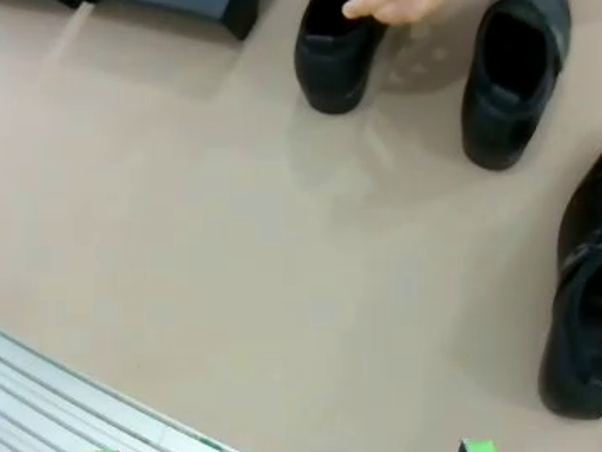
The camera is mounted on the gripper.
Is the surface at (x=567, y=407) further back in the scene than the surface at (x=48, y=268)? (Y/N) N
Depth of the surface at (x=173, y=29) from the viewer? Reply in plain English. The depth is 0.672 meters.
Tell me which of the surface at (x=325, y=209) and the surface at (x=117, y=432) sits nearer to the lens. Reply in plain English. Looks like the surface at (x=325, y=209).
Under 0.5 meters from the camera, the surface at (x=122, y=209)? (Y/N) N
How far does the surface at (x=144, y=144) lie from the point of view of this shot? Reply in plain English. Looks like 0.621 meters.
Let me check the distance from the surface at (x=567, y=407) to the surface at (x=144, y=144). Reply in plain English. roughly 0.471 meters
